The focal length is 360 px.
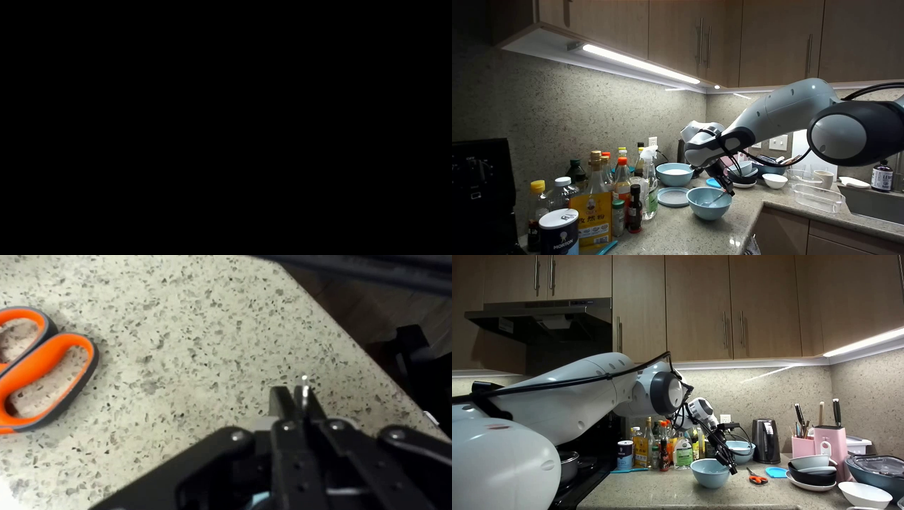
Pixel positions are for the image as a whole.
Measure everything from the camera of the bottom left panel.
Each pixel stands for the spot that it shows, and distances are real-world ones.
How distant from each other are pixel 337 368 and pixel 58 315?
19.5cm

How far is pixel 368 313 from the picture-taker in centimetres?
123.2

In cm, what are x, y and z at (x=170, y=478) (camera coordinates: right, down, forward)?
(-1.5, 2.6, 10.1)

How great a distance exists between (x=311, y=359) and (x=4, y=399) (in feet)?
0.65

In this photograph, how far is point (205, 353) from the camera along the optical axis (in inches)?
9.80

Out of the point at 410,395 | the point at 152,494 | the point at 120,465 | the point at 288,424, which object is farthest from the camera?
the point at 410,395

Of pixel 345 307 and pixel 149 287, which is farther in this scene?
pixel 345 307

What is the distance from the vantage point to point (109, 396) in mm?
236

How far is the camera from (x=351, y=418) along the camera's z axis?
249 mm

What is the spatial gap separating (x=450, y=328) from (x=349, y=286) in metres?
0.37

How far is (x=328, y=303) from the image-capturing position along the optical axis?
122.8 centimetres

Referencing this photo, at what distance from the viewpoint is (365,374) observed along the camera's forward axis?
10.15 inches

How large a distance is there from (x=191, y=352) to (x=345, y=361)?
0.11 meters

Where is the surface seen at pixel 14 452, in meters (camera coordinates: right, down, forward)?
(-0.128, 0.042, 0.223)

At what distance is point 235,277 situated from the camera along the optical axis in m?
0.26

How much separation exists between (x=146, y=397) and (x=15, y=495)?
9.5 cm

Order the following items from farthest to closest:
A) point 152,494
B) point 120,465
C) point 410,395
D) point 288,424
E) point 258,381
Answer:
1. point 410,395
2. point 258,381
3. point 120,465
4. point 288,424
5. point 152,494

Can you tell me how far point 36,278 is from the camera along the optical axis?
249mm

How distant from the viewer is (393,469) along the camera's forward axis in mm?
98

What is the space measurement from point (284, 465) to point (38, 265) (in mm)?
235

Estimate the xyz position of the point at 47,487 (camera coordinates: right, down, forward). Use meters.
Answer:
(-0.107, 0.063, 0.220)

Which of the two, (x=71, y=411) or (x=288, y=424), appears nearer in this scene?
(x=288, y=424)

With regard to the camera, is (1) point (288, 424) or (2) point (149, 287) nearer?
(1) point (288, 424)
